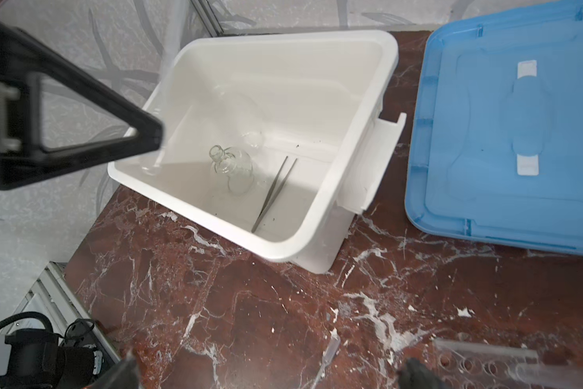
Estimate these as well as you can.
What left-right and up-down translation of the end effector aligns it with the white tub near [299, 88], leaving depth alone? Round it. 5 cm to the right; 7 cm up
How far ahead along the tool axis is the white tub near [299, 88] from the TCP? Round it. roughly 34 cm
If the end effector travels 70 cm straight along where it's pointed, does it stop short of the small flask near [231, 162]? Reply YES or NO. NO
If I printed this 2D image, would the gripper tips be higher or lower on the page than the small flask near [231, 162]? lower
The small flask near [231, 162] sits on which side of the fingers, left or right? left
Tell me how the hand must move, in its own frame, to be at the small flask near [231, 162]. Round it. 5 cm to the left; 4 cm down; 38 cm forward
